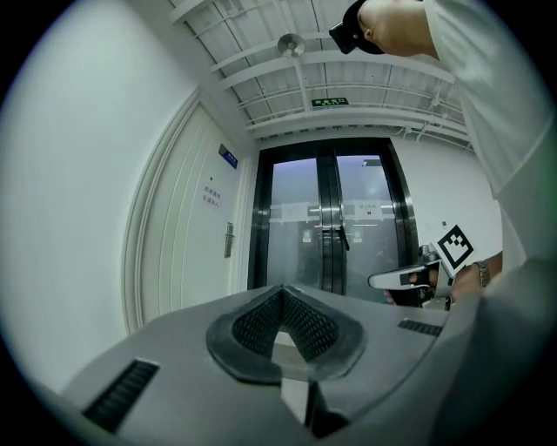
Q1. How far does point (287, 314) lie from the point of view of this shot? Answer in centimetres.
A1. About 9.1 cm.

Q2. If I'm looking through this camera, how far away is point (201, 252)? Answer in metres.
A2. About 0.912 m.

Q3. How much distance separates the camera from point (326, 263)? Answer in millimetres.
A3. About 1326 mm.

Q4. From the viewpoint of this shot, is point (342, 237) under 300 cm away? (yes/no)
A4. Yes.

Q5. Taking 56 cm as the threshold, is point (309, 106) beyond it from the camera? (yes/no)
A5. Yes.

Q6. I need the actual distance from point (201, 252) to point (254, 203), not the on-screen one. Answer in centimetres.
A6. About 93.3 cm.

